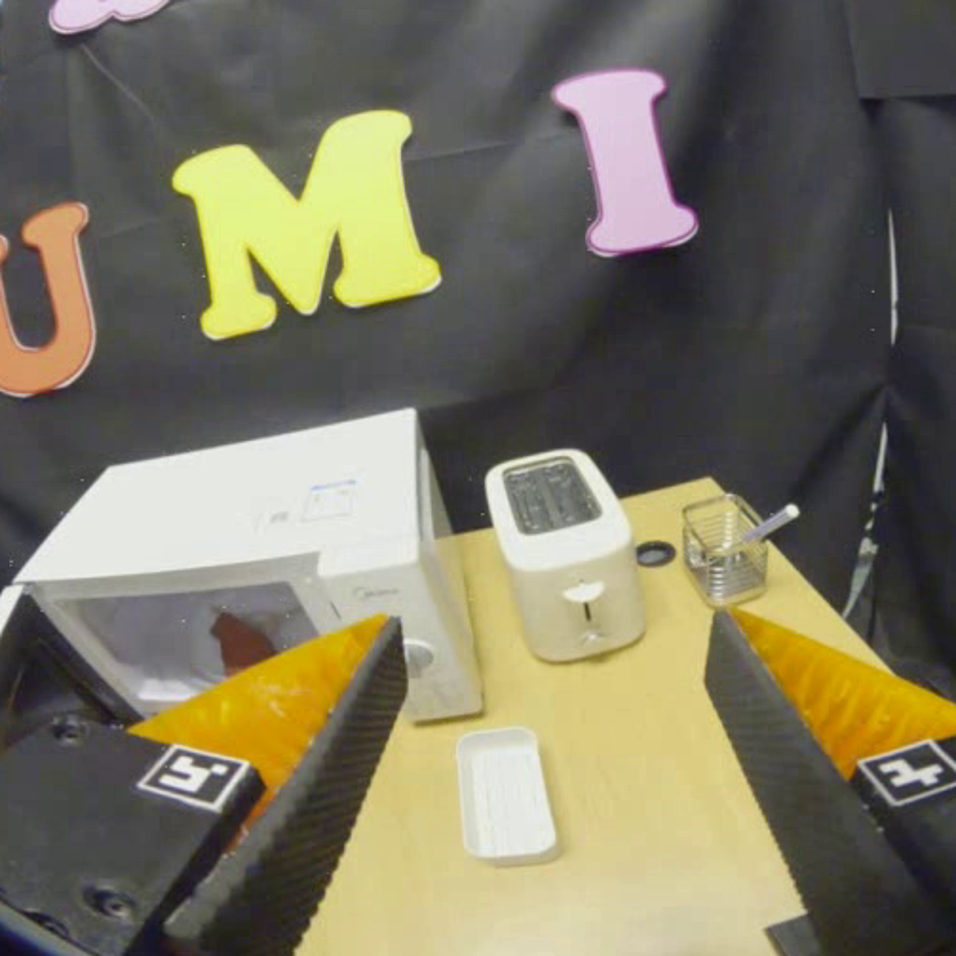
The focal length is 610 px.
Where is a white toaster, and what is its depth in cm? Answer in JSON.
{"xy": [563, 529], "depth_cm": 56.7}
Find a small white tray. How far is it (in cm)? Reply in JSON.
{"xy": [502, 795], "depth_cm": 40.5}
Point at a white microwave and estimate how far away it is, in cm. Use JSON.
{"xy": [249, 542], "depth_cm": 44.2}
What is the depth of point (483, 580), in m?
0.731
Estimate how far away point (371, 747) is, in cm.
10.4
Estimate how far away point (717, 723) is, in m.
0.468
